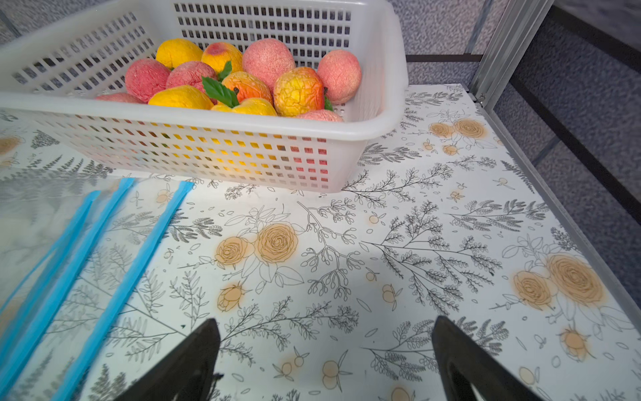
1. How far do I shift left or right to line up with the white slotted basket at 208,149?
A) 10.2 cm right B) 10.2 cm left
B
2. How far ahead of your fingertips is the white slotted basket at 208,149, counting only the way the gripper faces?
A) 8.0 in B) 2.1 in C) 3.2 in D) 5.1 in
D
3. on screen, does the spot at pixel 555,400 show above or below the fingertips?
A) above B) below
B
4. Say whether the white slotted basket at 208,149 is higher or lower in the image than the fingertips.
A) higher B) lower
A
